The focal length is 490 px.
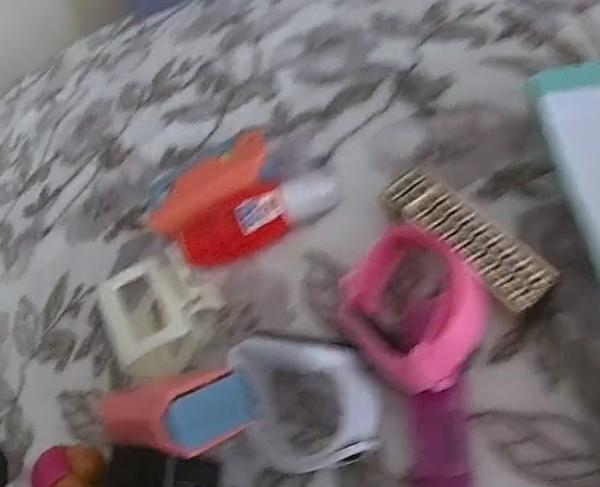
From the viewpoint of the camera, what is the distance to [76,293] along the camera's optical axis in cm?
31.0

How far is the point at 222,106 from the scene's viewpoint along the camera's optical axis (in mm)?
340

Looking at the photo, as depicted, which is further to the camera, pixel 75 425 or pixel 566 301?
pixel 75 425

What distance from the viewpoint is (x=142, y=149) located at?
1.179ft

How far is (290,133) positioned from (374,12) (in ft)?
0.410

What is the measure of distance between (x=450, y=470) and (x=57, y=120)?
20.05 inches

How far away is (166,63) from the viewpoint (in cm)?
42.4

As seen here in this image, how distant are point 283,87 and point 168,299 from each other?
15.8cm

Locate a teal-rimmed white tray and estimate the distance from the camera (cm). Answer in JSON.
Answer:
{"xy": [574, 88], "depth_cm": 22.3}

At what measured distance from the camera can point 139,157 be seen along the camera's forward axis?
355mm

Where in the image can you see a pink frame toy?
(414, 324)

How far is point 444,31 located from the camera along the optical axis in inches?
11.53

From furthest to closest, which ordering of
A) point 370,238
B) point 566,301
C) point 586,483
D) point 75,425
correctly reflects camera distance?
point 75,425, point 370,238, point 566,301, point 586,483

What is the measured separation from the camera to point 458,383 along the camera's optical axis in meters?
0.174

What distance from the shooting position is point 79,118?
17.82 inches

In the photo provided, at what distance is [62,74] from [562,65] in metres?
0.572

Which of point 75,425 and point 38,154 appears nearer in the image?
point 75,425

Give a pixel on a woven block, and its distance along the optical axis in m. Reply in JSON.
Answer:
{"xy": [470, 240], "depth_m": 0.194}

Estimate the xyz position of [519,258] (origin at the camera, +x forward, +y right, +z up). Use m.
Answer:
(0.186, 0.088, -0.004)

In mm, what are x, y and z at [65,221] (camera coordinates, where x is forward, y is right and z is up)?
(364, -189, 26)
